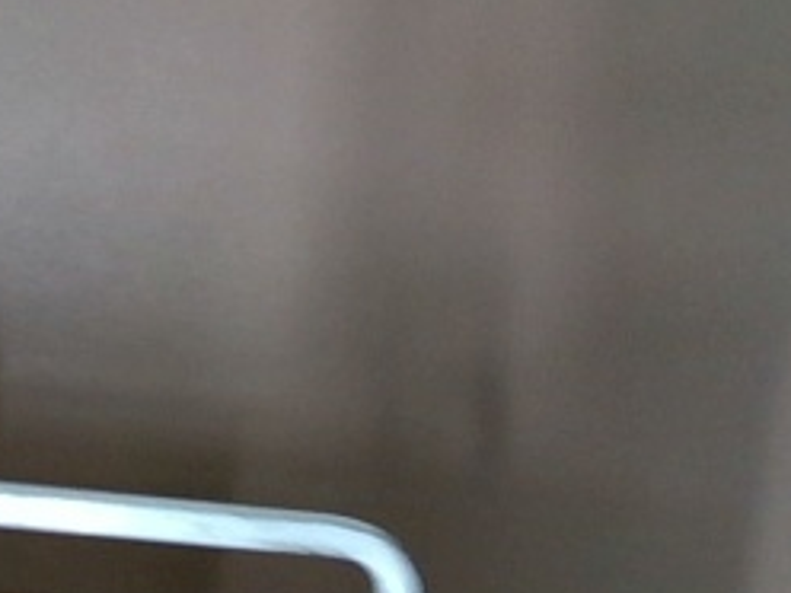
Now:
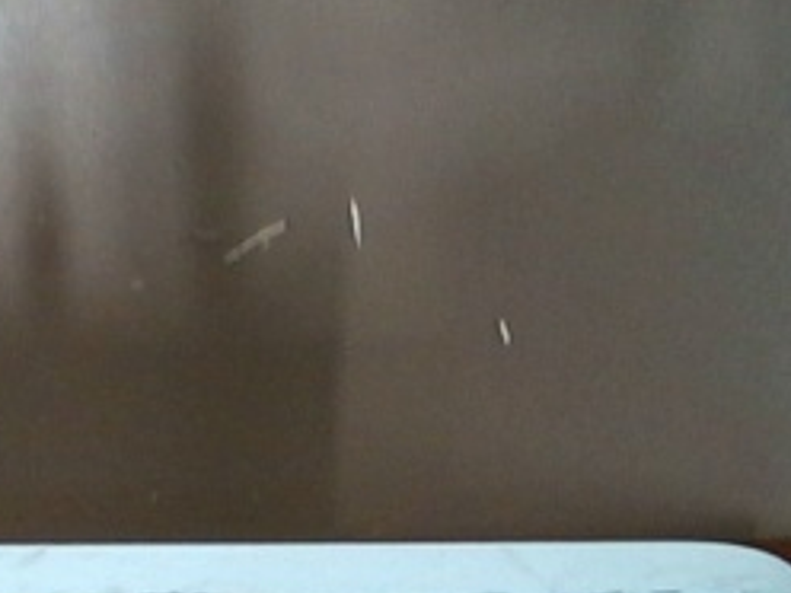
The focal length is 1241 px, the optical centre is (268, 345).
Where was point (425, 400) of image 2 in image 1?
out of view
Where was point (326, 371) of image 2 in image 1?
out of view
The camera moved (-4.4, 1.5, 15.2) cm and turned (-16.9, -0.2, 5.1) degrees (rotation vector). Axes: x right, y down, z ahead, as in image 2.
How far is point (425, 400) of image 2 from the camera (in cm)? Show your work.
In image 1: out of view, so can't triangulate
Depth by eye ≈ 31.3 cm
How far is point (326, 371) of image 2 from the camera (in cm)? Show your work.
In image 1: out of view, so can't triangulate
Depth by eye ≈ 30.9 cm
